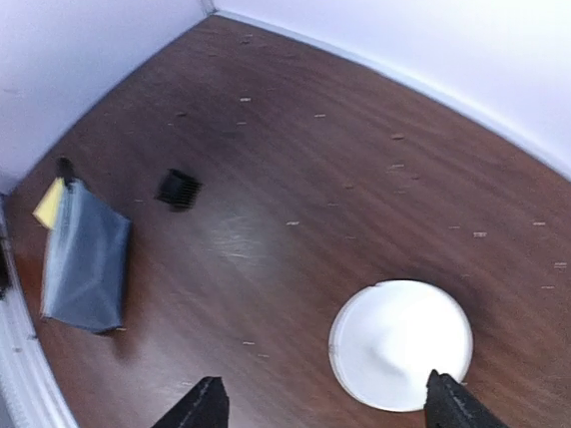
The small black attachment at (179, 189), when compared with the soft grey pouch at (83, 285) in the photo, sits on the right.
Toward the small black attachment at (179, 189), the soft grey pouch at (83, 285) must move in the image in this vertical direction: up.
